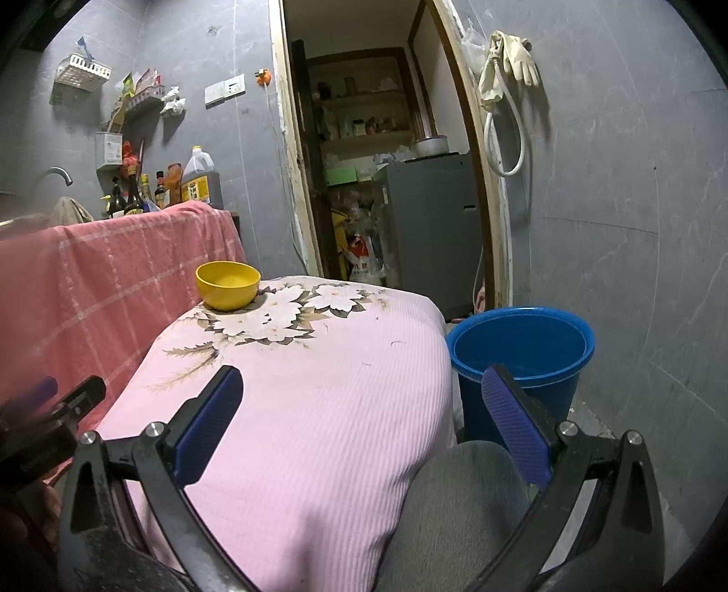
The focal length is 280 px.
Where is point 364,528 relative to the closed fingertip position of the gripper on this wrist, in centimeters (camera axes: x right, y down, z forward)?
(0.2, 12.0, 0.4)

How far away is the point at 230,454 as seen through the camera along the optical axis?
18.4cm

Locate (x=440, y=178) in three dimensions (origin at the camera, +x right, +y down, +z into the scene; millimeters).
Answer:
(392, -535, 1230)

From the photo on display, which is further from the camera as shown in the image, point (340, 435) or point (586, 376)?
point (586, 376)

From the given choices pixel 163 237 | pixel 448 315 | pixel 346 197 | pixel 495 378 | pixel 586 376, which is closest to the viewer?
pixel 495 378

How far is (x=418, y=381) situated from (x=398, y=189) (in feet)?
3.619

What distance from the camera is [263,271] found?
3.128 feet

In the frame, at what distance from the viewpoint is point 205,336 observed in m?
0.394

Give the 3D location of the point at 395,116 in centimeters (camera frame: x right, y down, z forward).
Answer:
(29.4, -139.5, 193.2)

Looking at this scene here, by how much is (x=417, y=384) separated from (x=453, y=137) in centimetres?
168.6

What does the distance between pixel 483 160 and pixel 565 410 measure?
2.924 feet

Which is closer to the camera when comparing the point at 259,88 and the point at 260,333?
the point at 260,333

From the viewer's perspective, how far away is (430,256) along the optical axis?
1.323m

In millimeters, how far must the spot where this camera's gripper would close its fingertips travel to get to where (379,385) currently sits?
164

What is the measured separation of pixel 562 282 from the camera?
75.0 cm

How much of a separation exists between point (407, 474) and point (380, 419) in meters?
0.058

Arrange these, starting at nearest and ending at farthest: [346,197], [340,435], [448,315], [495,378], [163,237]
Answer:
[495,378]
[340,435]
[163,237]
[448,315]
[346,197]

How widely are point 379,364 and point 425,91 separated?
7.018 feet

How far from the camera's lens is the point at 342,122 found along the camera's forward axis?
1.953 metres

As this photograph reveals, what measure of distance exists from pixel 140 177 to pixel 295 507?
3.936 ft

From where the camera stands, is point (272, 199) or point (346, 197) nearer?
point (272, 199)

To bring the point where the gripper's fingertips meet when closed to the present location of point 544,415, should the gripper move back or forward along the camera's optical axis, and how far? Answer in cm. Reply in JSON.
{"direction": "back", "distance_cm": 6.0}

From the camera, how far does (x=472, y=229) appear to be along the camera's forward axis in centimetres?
129.6

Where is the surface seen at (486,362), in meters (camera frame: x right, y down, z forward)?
(0.268, 0.153, 0.534)

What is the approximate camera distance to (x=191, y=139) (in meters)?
0.814

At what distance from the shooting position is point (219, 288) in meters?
0.465

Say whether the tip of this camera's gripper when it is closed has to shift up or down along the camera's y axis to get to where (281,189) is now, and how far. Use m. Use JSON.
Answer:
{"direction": "up", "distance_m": 0.380}
